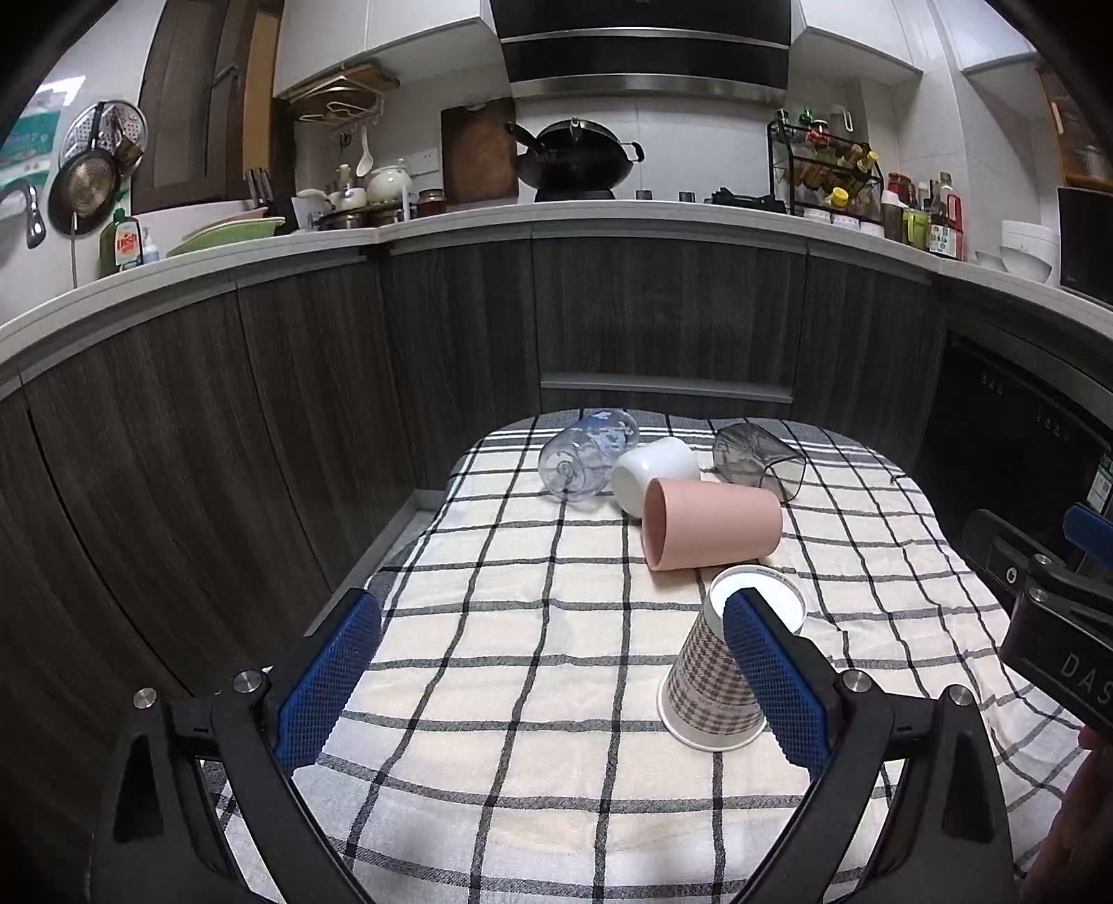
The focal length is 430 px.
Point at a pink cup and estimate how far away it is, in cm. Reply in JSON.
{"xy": [693, 522], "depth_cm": 29.9}
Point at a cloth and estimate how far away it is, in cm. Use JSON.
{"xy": [500, 754], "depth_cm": 20.2}
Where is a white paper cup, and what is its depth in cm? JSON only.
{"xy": [709, 707], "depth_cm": 18.6}
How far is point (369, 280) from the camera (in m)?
0.867
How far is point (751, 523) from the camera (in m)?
0.306
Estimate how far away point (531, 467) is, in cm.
49.4
